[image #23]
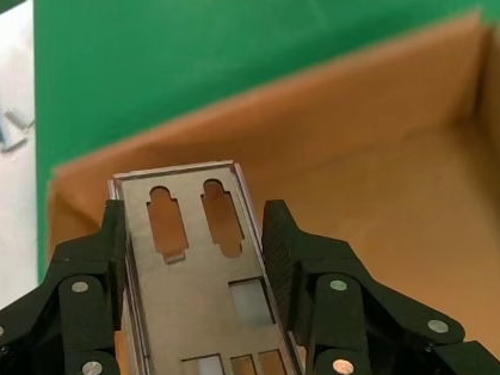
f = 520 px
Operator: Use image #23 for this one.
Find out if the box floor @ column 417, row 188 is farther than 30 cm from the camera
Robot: No
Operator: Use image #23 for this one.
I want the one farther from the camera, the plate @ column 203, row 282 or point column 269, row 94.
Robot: Point column 269, row 94
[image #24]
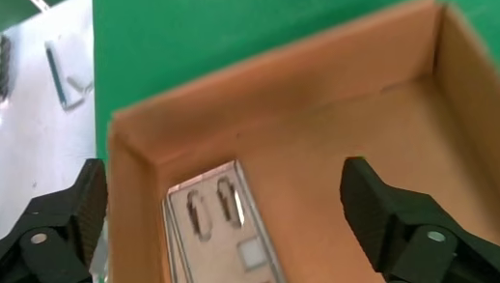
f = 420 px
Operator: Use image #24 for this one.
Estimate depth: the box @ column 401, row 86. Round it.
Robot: 25 cm
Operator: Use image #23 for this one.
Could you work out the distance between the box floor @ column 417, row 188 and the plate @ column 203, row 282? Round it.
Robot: 11 cm
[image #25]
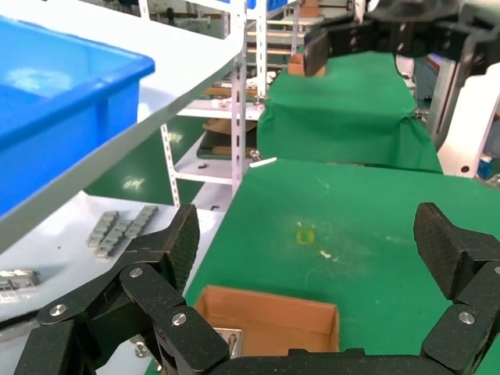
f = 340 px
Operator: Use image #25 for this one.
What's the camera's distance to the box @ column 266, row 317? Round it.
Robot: 46 cm
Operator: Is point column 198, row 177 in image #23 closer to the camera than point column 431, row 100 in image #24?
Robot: Yes
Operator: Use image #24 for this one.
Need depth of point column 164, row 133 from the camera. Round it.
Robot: 25 cm
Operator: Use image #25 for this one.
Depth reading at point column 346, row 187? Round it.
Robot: 76 cm
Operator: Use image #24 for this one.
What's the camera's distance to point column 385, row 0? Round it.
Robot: 28 cm
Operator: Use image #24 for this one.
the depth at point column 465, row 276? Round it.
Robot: 11 cm
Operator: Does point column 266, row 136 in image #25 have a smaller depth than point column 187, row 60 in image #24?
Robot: No
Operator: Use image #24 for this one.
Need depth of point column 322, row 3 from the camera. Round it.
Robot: 29 cm
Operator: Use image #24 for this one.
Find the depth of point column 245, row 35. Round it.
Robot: 30 cm
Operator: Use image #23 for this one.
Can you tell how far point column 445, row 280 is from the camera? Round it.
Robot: 21 cm
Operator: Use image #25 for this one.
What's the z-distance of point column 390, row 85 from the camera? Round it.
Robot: 152 cm
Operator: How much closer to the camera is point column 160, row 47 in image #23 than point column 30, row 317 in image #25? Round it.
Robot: 30 cm
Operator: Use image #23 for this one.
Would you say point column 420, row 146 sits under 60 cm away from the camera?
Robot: Yes
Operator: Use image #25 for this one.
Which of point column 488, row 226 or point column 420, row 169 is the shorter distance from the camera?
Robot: Point column 488, row 226
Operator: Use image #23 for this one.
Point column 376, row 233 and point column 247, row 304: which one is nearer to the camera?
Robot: Point column 247, row 304
